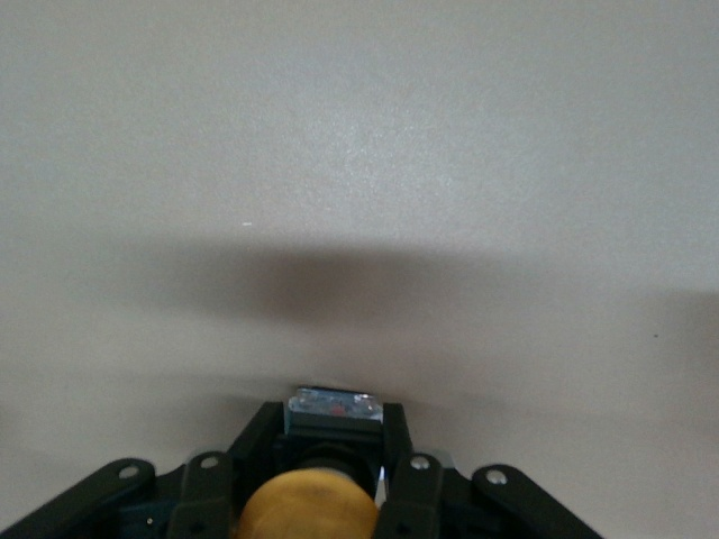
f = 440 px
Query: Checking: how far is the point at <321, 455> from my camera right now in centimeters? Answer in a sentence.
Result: The estimated depth of the point at <321, 455> from the camera is 13.2cm.
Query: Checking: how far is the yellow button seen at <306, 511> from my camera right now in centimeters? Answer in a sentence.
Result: The estimated depth of the yellow button seen at <306, 511> from the camera is 10.5cm.
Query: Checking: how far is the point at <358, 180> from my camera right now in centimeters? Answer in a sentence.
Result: The estimated depth of the point at <358, 180> from the camera is 17.6cm.
